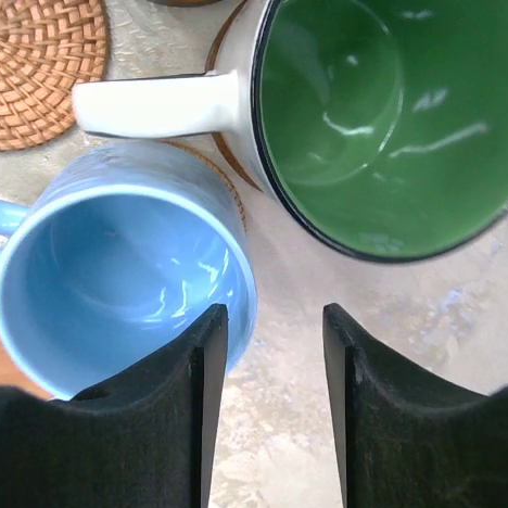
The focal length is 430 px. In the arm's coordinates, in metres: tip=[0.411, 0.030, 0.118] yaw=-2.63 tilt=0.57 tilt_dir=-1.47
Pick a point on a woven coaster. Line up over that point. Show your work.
Woven coaster: pixel (4, 60)
Where the gripper would land: (267, 297)
Error right in the picture ≈ -0.098 m
Error up in the picture ≈ 0.087 m
Picture right, in the arm's axes = (cos(yaw), sin(yaw)) = (cos(-2.63), sin(-2.63)) = (-0.872, -0.490)
Picture up, in the arm's axes = (-sin(yaw), cos(yaw)) = (0.490, -0.872)
Move = error right × picture right + error up × picture up = -0.098 × (-0.872, -0.490) + 0.087 × (0.490, -0.872) = (0.128, -0.028) m
New position = tip + move = (0.411, 0.030) + (0.128, -0.028) = (0.539, 0.002) m
Length of the move = √(0.128² + (-0.028)²) = 0.131 m
Lined up before the move (within 0.02 m)? 0.131 ≥ 0.02, so no
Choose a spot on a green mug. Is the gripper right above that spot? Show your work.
Green mug: pixel (397, 122)
Where the gripper would land: (267, 297)
Error right in the picture ≈ 0.082 m
Error up in the picture ≈ 0.058 m
Picture right, in the arm's axes = (cos(yaw), sin(yaw)) = (cos(-2.63), sin(-2.63)) = (-0.872, -0.490)
Picture up, in the arm's axes = (-sin(yaw), cos(yaw)) = (0.490, -0.872)
Move = error right × picture right + error up × picture up = 0.082 × (-0.872, -0.490) + 0.058 × (0.490, -0.872) = (-0.043, -0.091) m
New position = tip + move = (0.411, 0.030) + (-0.043, -0.091) = (0.368, -0.061) m
Length of the move = √((-0.043)² + (-0.091)²) = 0.101 m
Lined up (within 0.02 m)? 0.101 ≥ 0.02, so no
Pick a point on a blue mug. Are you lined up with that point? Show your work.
Blue mug: pixel (130, 244)
Where the gripper would land: (267, 297)
Error right in the picture ≈ -0.055 m
Error up in the picture ≈ -0.001 m
Picture right, in the arm's axes = (cos(yaw), sin(yaw)) = (cos(-2.63), sin(-2.63)) = (-0.872, -0.490)
Picture up, in the arm's axes = (-sin(yaw), cos(yaw)) = (0.490, -0.872)
Move = error right × picture right + error up × picture up = -0.055 × (-0.872, -0.490) + (-0.001) × (0.490, -0.872) = (0.047, 0.028) m
New position = tip + move = (0.411, 0.030) + (0.047, 0.028) = (0.458, 0.058) m
Length of the move = √(0.047² + 0.028²) = 0.055 m
Lined up (within 0.02 m)? 0.055 ≥ 0.02, so no
